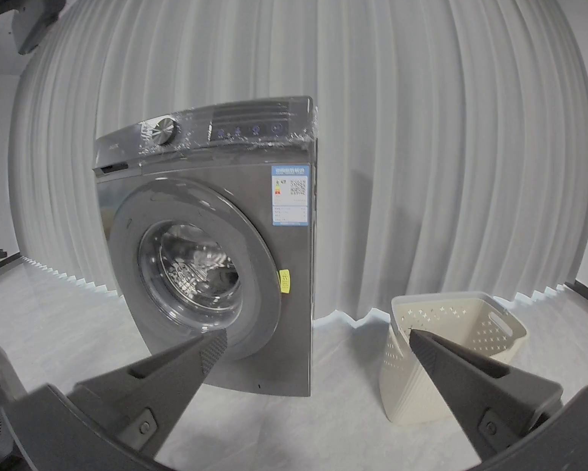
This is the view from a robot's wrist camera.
The distance from the camera to the basket at [404, 381] is 0.366 m.
The distance between the lens and the spot at [393, 121] is 0.651 m.
As far as I can tell, the spot at [365, 273] is 0.839 m from the camera.
Comparing how far the spot at [450, 148] and the spot at [264, 312] are from the camera, the farther is the spot at [450, 148].
The camera sees the spot at [381, 396] at a depth of 0.503 m.
